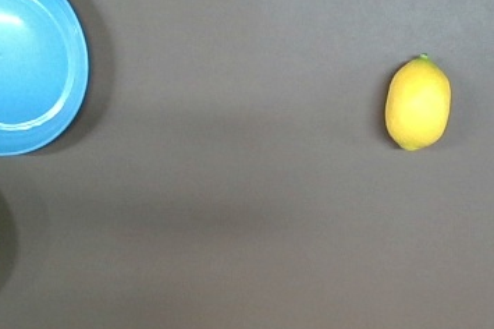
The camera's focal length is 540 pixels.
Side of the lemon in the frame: right.
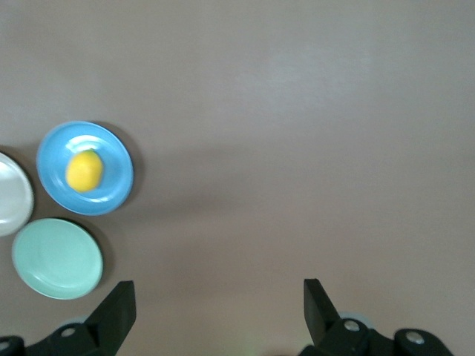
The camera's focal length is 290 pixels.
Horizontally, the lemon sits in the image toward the left.
